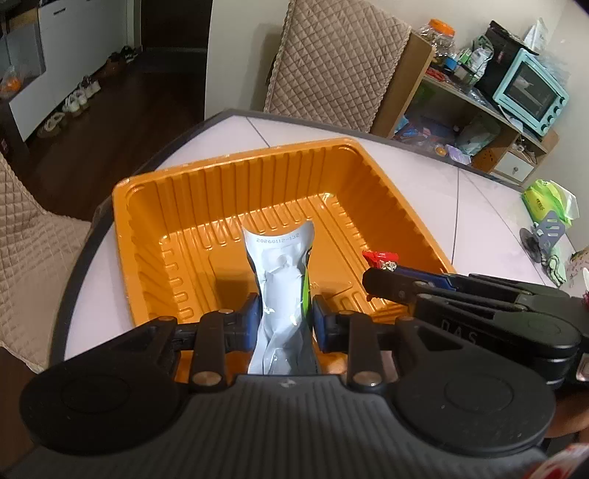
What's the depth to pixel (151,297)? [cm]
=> I'd say 18.0 cm.
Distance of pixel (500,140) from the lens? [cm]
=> About 91.8 cm from the camera.
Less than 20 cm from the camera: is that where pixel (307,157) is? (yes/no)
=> No
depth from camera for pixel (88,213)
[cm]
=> The depth is 104.3 cm.
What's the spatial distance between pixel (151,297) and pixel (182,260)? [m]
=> Close to 0.079 m.
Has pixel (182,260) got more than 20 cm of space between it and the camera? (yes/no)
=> Yes
